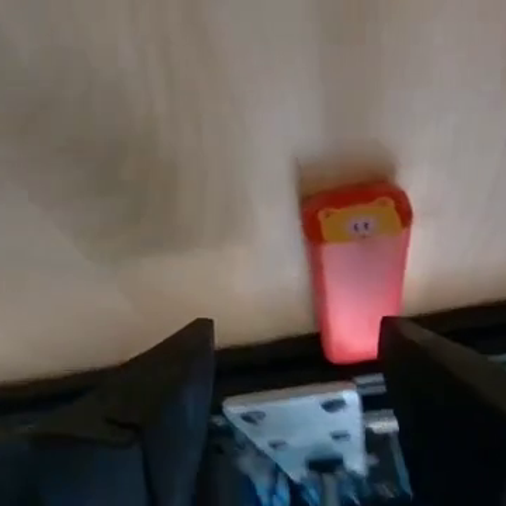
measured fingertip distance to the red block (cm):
2
